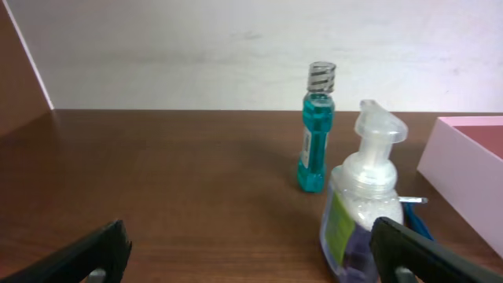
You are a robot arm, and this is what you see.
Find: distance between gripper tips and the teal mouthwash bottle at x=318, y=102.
0.246 meters

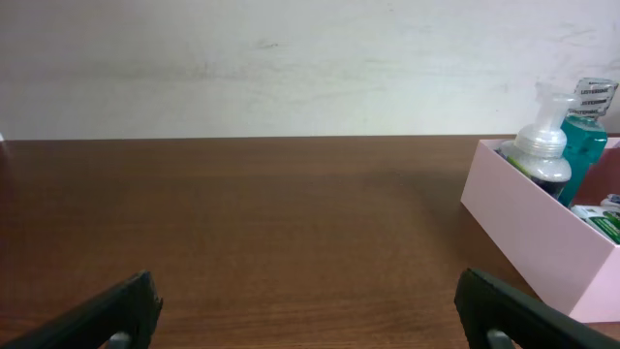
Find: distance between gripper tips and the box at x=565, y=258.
0.284 meters

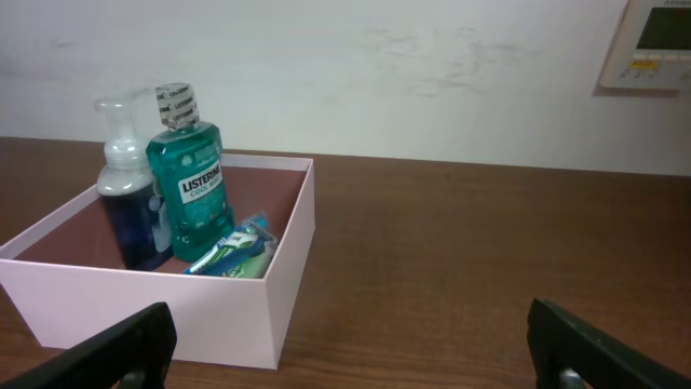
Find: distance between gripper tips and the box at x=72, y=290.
0.234 meters

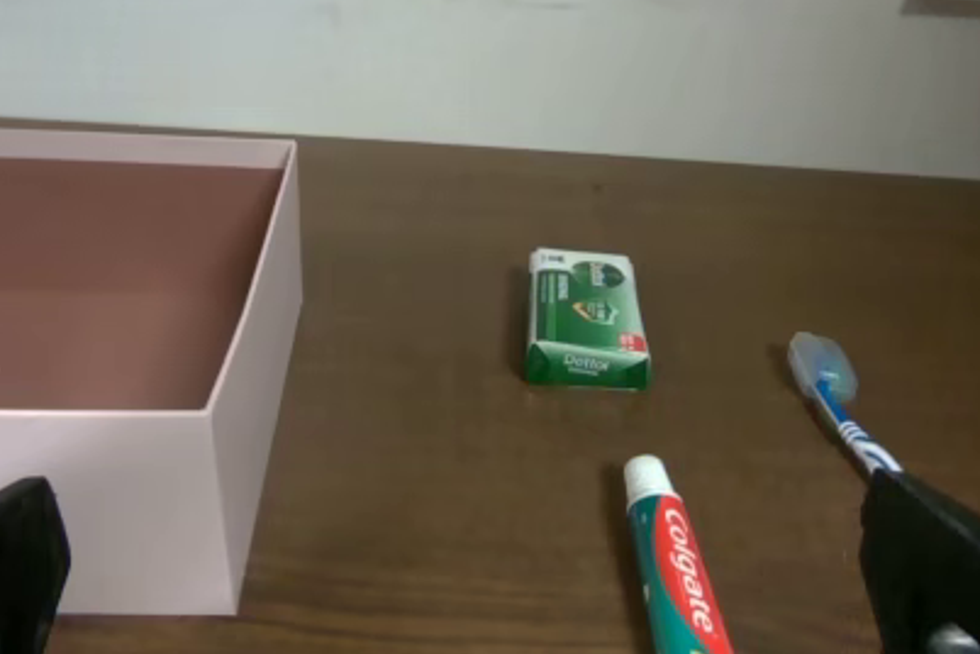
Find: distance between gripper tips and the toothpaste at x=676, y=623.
0.197 meters

